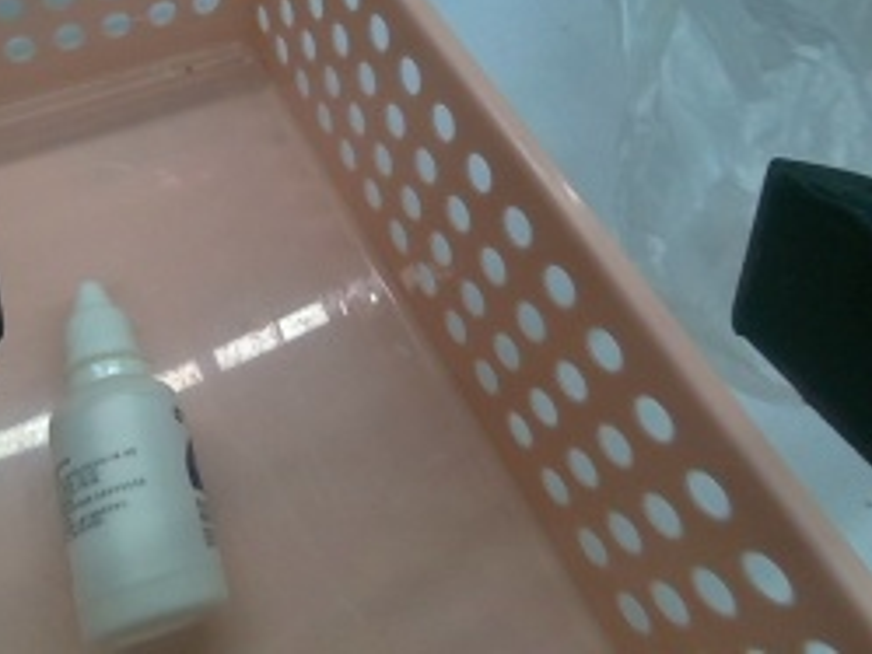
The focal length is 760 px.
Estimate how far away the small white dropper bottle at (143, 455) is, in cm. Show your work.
Real span ≈ 2.8 cm
Edge pixels: (58, 475), (191, 444)
Apparent span = sqrt((191 - 58)^2 + (475 - 444)^2) = 137 px
Depth = focal length * real span / apparent span = 760 * 2.8 / 137 = 15.5 cm
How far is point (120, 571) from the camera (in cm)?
15.0
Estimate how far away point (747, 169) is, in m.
0.26
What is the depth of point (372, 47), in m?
0.19
